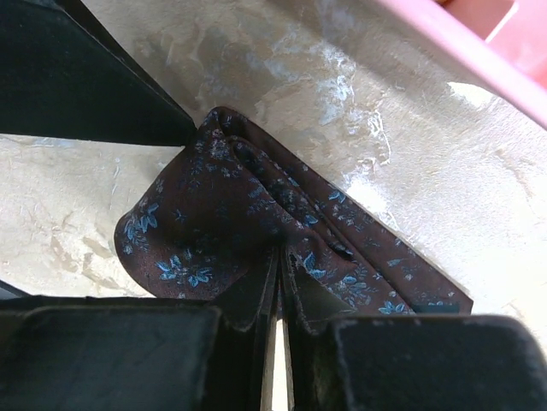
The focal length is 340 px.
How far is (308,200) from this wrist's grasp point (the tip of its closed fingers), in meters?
0.029

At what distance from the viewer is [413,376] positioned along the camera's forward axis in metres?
0.030

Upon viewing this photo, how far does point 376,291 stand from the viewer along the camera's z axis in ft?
0.561

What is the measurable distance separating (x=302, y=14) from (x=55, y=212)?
169 millimetres

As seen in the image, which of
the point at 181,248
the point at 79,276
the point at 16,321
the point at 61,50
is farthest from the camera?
the point at 79,276

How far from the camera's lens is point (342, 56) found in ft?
0.462

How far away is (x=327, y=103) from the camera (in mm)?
150

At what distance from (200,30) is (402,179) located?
11.3cm

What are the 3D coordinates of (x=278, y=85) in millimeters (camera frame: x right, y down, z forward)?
(-1, -55, 148)

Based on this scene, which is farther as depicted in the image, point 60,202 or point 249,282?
point 60,202

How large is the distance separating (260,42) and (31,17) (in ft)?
0.277

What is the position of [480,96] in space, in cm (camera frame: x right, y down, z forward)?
(8.6, -4.9, 14.2)

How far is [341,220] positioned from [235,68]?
0.284 feet

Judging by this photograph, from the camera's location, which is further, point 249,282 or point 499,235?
point 499,235

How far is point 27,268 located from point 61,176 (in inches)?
3.04

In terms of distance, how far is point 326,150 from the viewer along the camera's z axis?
6.28 inches

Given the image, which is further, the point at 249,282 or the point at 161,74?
the point at 161,74

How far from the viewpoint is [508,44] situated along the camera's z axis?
0.131 m

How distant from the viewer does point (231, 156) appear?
0.124m

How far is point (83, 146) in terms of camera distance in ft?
0.558

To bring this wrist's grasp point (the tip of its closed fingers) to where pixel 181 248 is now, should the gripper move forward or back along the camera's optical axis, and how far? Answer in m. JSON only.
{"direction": "back", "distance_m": 0.020}

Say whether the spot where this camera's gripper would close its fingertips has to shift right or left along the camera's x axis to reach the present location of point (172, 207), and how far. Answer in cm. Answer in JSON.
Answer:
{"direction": "left", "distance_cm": 3.9}

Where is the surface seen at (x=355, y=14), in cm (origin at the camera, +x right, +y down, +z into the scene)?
(3.0, -7.9, 13.3)

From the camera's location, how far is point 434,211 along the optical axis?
0.168m

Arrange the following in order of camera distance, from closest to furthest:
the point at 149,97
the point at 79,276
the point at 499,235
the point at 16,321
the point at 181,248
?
the point at 16,321
the point at 149,97
the point at 181,248
the point at 499,235
the point at 79,276

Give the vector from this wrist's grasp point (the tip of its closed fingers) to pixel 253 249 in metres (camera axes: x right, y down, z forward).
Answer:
(-0.009, -0.003, -0.017)

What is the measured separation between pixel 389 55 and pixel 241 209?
3.48 inches
